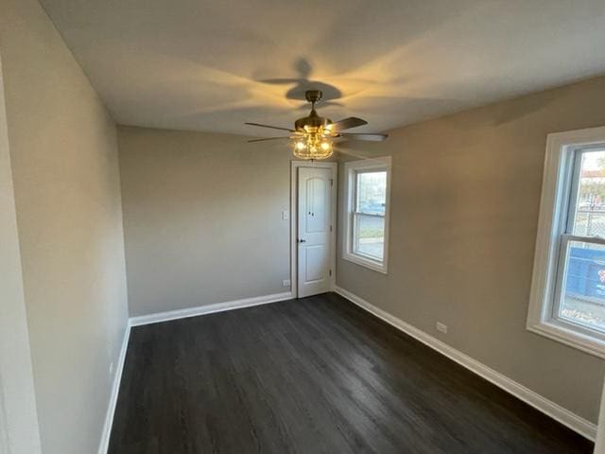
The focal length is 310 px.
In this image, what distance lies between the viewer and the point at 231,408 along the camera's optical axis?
2445 millimetres

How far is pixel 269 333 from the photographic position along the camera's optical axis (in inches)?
144

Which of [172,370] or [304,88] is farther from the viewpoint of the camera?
[172,370]

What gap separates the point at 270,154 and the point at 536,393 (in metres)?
3.81

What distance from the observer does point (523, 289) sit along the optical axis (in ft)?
8.15

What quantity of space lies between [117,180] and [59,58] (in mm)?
2141

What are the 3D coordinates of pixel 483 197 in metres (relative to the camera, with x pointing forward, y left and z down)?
(2.74, -1.62, -0.27)

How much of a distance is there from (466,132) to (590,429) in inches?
96.1

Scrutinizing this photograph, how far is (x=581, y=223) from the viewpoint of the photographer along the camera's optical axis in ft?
7.23

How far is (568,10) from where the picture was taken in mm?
1305

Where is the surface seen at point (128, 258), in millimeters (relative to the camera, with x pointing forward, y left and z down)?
(3713, 2108, 383)

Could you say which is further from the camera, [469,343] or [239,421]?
[469,343]

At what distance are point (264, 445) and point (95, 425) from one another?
1054 millimetres

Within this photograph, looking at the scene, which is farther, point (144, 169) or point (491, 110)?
point (144, 169)

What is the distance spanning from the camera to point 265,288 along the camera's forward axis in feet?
15.0

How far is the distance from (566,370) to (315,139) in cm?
251

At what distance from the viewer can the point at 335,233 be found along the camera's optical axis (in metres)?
4.98

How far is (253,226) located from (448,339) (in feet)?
9.07

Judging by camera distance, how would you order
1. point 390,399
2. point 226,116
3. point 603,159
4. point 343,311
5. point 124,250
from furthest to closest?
1. point 343,311
2. point 124,250
3. point 226,116
4. point 390,399
5. point 603,159

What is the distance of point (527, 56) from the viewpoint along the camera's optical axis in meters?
1.73

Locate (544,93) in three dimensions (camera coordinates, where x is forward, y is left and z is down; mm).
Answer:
(2283, -1795, -994)

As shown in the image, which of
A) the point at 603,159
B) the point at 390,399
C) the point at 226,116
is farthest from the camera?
the point at 226,116

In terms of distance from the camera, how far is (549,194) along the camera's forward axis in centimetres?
227
